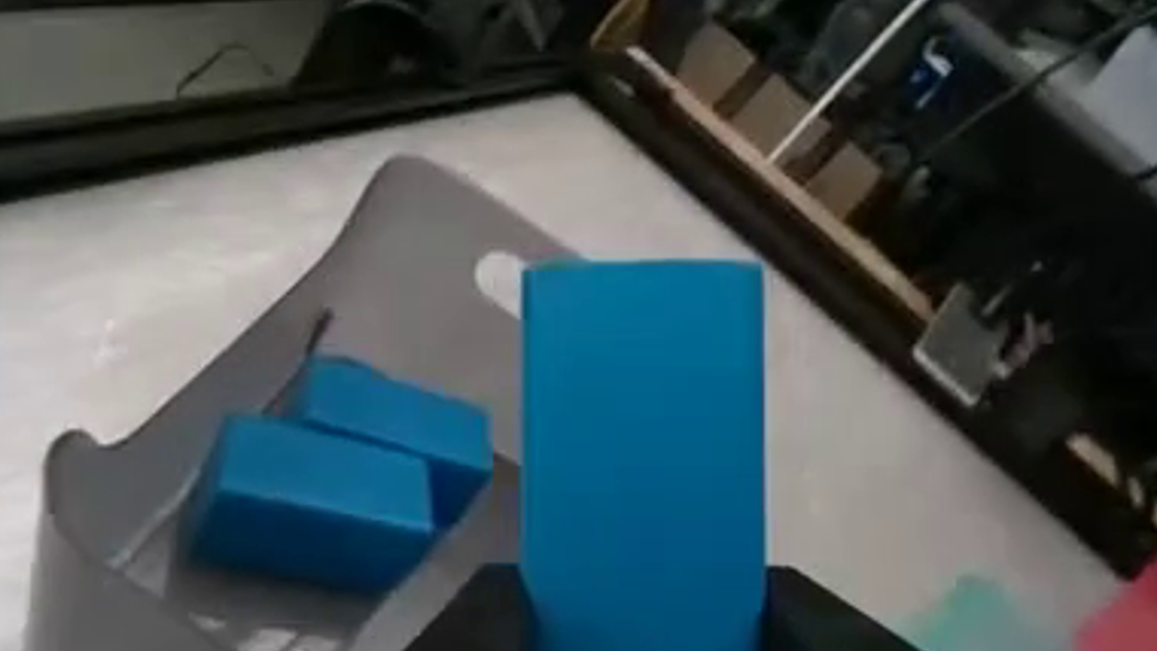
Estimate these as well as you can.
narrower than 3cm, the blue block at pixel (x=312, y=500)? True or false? False
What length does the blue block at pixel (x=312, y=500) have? Approximately 65mm
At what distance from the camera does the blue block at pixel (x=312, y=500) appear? Approximately 265mm
